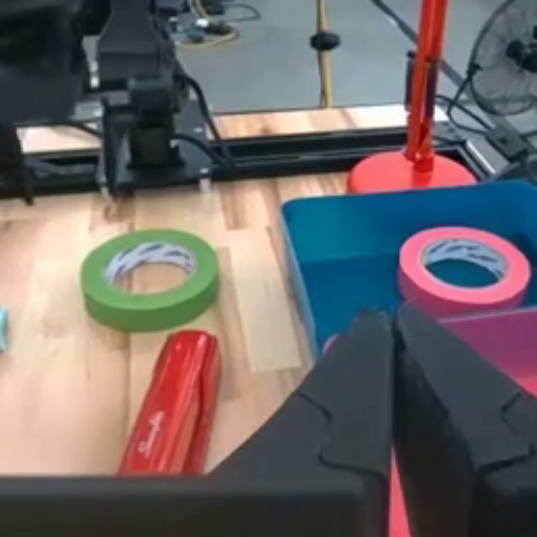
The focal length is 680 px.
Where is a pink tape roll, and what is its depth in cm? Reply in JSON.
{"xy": [442, 244], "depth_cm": 64.7}
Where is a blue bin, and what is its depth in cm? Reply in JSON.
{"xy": [348, 232], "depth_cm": 65.2}
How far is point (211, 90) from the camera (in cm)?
313.6
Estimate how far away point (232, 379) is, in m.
0.524
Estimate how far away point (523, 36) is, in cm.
270.5
